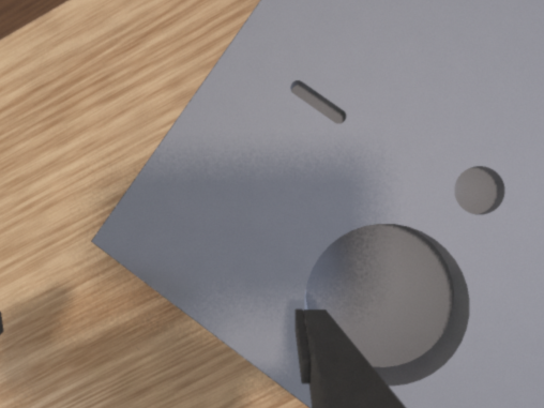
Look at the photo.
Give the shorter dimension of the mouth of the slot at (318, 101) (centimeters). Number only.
0.4

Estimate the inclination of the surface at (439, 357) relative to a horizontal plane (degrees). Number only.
90

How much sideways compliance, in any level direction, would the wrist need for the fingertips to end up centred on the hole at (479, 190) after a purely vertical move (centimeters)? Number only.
9.9

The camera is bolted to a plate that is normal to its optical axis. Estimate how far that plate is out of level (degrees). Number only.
5

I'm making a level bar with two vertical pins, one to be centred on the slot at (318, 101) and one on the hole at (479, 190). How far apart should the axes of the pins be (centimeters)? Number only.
5.4

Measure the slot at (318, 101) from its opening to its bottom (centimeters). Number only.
0.7

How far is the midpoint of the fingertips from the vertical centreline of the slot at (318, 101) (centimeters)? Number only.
7.7

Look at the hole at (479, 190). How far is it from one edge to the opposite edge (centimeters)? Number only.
1.4

